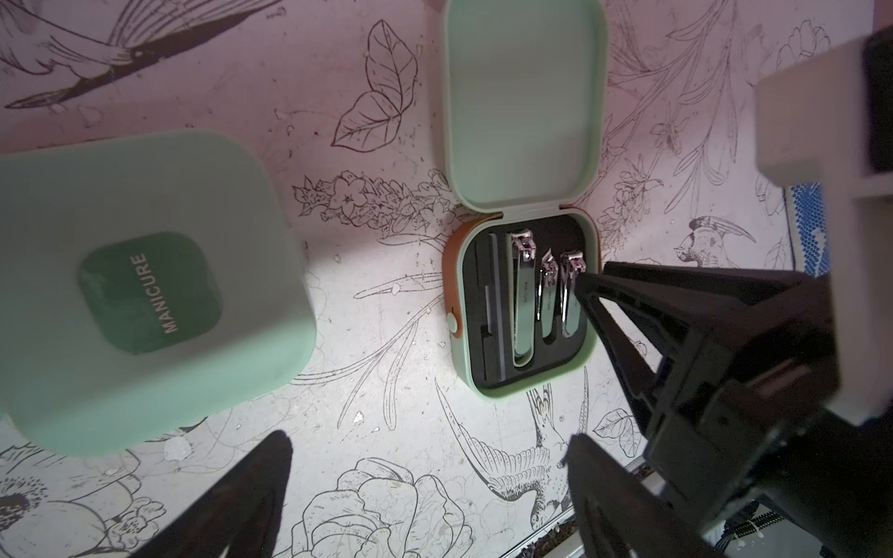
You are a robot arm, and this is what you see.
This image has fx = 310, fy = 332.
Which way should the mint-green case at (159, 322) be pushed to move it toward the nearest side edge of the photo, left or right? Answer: Left.
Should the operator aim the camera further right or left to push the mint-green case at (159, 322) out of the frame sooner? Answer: Right.
